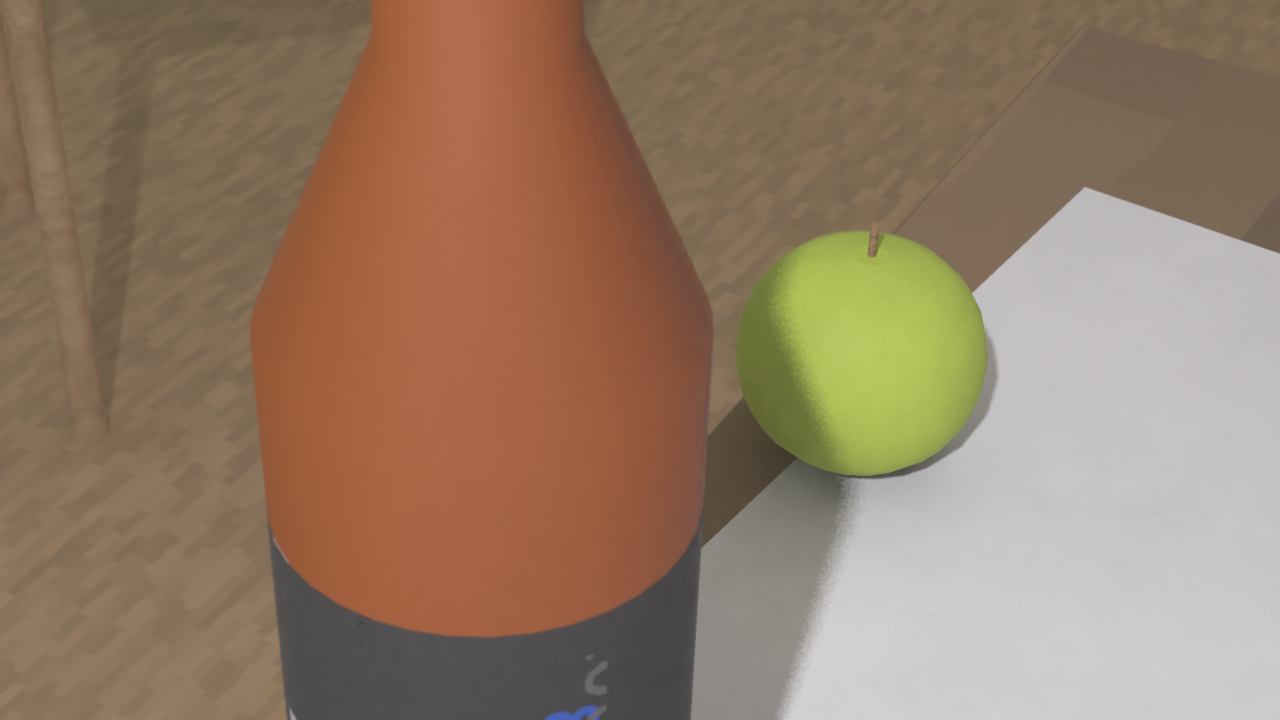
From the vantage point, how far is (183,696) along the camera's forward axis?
4.759 ft

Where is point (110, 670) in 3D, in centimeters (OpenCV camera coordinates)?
(-38.1, 22.3, 147.0)

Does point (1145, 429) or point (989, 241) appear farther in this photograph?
point (989, 241)

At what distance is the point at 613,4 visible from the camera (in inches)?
93.97

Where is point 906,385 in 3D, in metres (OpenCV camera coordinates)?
(0.073, 0.007, 0.563)

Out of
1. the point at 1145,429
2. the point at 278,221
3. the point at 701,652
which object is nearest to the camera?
the point at 701,652

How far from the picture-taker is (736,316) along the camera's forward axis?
186.4 cm

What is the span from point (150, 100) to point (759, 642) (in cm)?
174.6

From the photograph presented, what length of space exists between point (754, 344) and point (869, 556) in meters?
0.068

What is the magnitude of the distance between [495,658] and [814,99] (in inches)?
75.64

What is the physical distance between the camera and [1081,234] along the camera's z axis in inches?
28.31

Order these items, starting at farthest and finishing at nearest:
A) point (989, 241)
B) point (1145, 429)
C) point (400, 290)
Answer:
point (989, 241)
point (1145, 429)
point (400, 290)

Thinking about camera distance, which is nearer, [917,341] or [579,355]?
[579,355]

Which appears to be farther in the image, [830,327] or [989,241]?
[989,241]

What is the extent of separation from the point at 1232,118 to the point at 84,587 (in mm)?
1023

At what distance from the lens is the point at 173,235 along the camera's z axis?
1948mm

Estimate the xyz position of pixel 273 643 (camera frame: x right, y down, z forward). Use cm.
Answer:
(-26.9, 20.8, 149.7)

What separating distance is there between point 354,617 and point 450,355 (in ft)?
0.178

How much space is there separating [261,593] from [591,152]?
1284 mm

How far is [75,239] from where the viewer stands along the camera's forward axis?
5.175 ft

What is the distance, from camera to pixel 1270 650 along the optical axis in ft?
1.797

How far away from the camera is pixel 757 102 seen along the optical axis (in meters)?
2.200

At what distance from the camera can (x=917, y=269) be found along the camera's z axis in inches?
22.66
